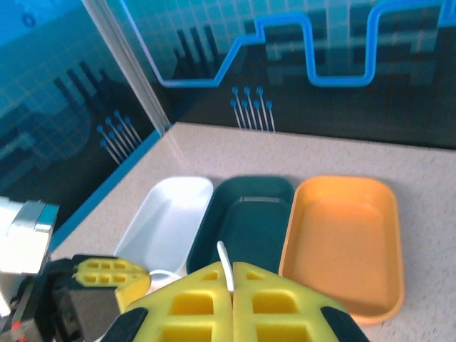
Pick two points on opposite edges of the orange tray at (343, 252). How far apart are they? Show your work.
True size ≈ 16.4 cm
Edges: (284, 247), (401, 252)
Size in pixels = √((401 - 284)² + (252 - 247)²) = 117 px
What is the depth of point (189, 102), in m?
0.862
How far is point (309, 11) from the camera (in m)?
0.515
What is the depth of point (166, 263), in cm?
56.6
